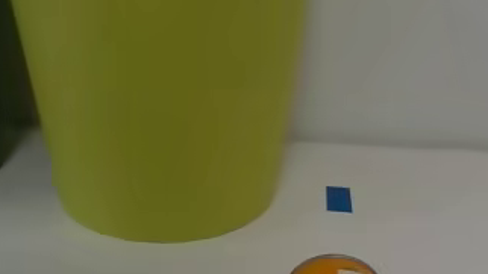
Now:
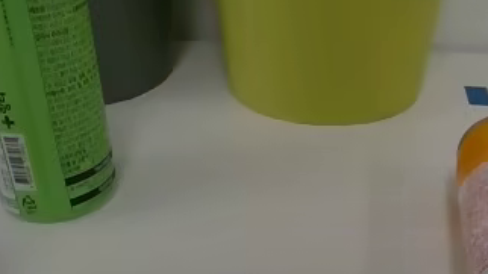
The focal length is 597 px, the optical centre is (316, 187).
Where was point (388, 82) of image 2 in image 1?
[230, 194]
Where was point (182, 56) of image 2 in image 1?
[17, 148]
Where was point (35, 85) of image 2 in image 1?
out of view
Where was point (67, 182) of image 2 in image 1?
out of view
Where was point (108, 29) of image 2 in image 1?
out of view
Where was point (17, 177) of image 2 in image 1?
out of view
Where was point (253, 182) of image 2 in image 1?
out of view
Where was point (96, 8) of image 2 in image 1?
out of view
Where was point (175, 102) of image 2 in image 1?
out of view
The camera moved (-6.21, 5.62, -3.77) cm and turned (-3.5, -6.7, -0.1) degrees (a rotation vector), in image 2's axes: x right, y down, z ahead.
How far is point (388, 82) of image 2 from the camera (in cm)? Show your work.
Same point in image 1: (230, 194)
Lens distortion: small
Corrected for the turn = (230, 194) rotated by (3.5, 6.7, 0.1) degrees = (300, 157)
Shift in x = 300 − 388 = -88 px
Pixels from centre = 300 − 316 = -16 px
Depth = (focal length × move right − pixels from centre × move ahead) / shift = (597 × (-6.21) − (-16) × (-3.77)) / (-88) = (-3707.37 − 60.32) / (-88) = -3767.69 / (-88) = 42.8 cm
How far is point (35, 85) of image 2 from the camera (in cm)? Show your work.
Same point in image 1: out of view, so can't triangulate
Estimated depth ≈ 27.8 cm
